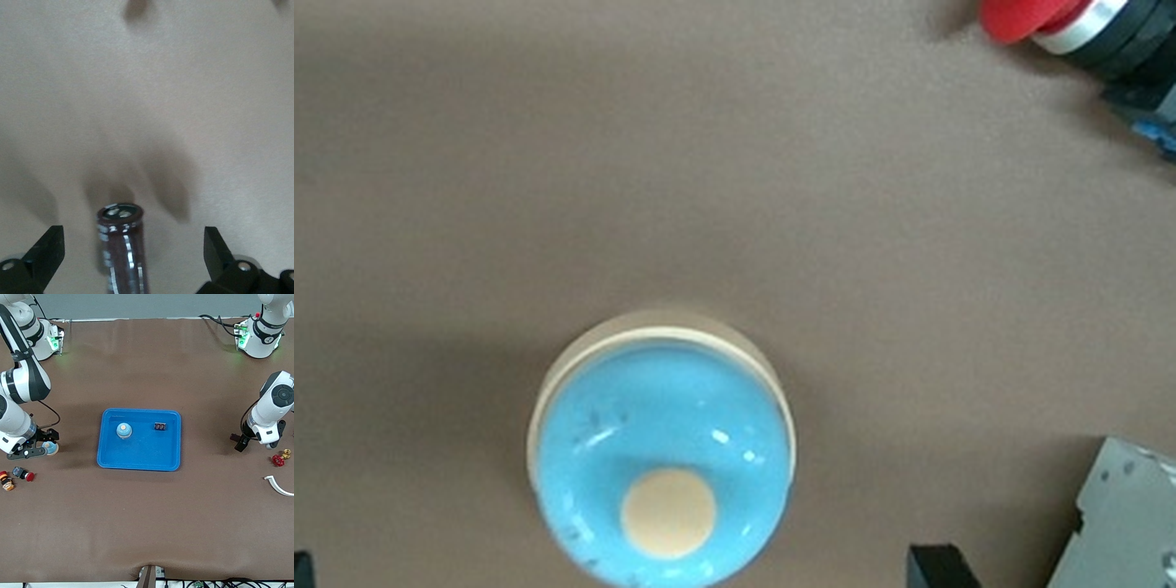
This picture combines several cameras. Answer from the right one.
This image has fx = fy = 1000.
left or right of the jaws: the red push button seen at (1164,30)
Easy: right.
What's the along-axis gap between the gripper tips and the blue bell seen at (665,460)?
The blue bell seen at (665,460) is 4.9 centimeters ahead.
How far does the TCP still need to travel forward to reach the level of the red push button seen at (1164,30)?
Approx. 5.2 centimeters.
